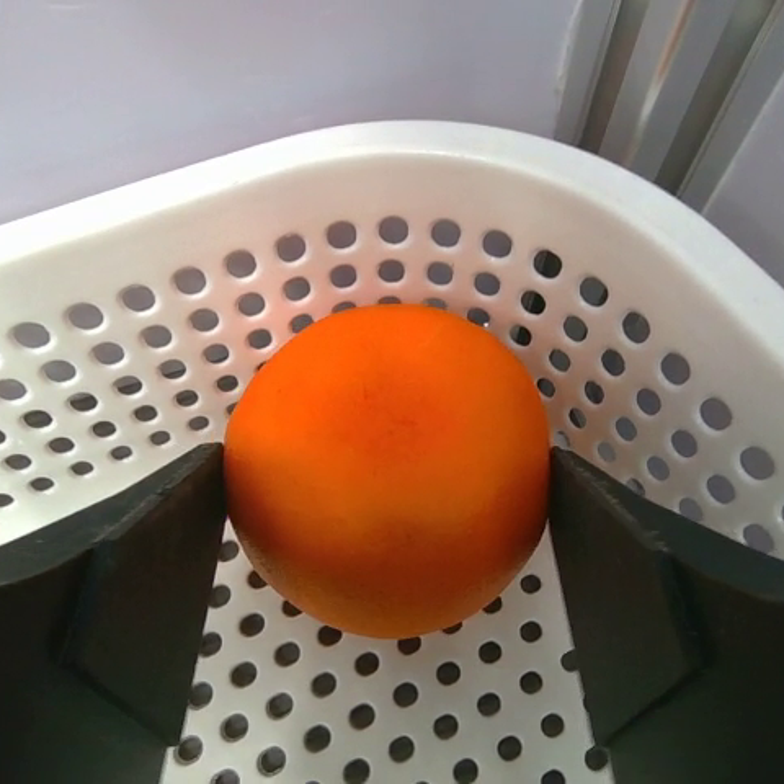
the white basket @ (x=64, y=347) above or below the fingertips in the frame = above
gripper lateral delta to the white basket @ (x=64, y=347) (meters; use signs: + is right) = -0.071
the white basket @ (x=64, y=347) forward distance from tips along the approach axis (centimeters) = 1.5
